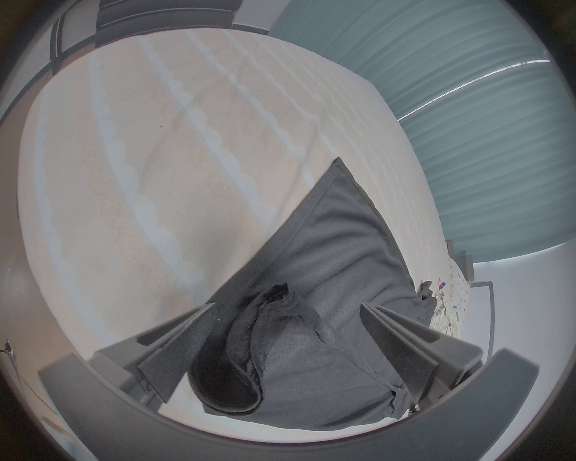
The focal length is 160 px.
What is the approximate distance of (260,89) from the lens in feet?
0.536

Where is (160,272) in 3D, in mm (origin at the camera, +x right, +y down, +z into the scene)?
(-84, 28, 85)

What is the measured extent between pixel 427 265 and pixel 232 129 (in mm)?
659

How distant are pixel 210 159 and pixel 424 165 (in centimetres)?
167.6

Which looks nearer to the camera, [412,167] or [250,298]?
[250,298]

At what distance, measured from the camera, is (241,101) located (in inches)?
5.65

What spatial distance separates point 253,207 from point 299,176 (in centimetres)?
6.8

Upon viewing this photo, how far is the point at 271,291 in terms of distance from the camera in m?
0.119

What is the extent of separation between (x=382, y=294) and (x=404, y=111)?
1540 mm

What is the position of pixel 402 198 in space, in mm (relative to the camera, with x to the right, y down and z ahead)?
(315, -86, 361)

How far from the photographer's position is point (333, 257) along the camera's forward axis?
0.540 ft

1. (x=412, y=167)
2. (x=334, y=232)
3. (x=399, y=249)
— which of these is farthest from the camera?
(x=412, y=167)

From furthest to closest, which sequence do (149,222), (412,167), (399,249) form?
(412,167), (399,249), (149,222)

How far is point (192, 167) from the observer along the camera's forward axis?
0.352ft

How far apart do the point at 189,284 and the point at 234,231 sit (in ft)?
0.168

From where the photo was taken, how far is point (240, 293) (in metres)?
0.109

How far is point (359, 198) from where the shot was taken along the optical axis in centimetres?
21.3

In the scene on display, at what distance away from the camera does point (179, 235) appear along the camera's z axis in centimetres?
9.6

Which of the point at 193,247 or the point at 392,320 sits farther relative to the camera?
the point at 193,247

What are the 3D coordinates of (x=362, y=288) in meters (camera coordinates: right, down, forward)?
(0.098, 0.076, 0.184)

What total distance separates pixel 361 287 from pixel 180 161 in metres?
0.236

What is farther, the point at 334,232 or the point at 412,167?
the point at 412,167

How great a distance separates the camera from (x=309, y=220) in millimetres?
159
